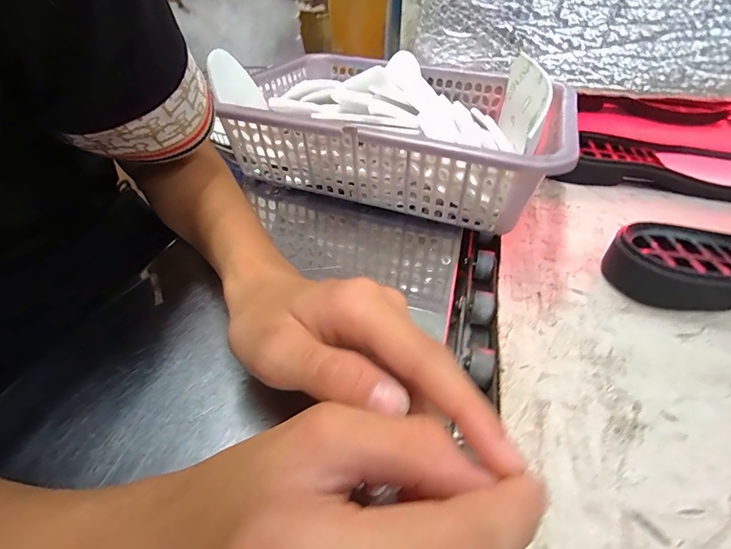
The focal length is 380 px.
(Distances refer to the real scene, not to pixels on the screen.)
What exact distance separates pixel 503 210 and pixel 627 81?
0.245 meters

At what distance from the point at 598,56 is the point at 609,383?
34.7 cm

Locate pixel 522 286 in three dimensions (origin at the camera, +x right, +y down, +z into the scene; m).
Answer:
(0.134, 0.010, 0.319)

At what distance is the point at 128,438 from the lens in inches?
7.40

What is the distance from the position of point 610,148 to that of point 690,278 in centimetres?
26.5

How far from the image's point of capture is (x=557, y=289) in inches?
12.47

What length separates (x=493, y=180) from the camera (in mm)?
281

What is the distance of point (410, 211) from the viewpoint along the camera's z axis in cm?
33.9

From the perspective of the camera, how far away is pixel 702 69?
36.9 centimetres

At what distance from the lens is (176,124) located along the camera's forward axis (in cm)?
24.6

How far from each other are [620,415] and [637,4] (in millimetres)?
392

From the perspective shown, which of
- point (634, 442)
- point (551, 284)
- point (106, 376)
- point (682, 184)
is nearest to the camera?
point (634, 442)

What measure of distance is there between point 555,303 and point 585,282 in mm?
45

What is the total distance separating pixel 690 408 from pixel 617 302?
0.308ft

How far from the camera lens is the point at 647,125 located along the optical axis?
0.647 metres

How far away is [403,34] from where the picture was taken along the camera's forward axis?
452 millimetres

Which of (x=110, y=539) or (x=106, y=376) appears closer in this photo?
(x=110, y=539)

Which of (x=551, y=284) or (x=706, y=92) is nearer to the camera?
(x=551, y=284)

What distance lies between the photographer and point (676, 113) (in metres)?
0.623

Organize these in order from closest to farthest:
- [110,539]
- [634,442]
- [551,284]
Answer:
[110,539]
[634,442]
[551,284]

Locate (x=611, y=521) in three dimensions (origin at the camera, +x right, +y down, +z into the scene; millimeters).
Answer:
(122, 122, 186)

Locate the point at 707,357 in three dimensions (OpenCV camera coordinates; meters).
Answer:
(0.241, 0.058, 0.264)
